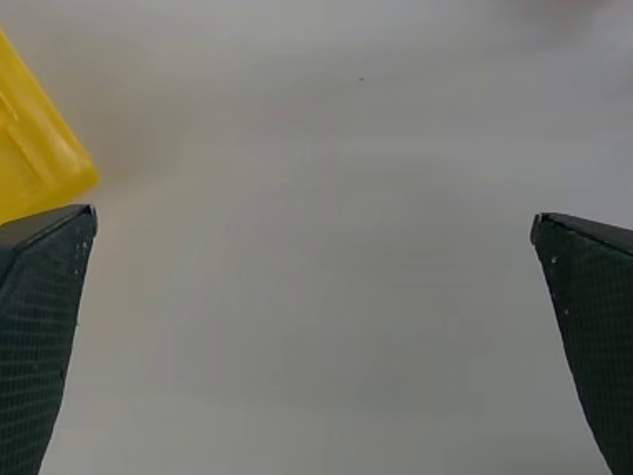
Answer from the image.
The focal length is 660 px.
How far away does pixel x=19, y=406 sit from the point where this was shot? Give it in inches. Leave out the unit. 2.8
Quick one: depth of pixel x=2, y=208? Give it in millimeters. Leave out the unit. 189
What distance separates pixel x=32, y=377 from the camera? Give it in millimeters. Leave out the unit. 74
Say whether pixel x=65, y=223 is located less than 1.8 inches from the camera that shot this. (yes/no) No
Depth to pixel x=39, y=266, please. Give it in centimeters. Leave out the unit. 7.6
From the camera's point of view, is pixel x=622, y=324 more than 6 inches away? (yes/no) No
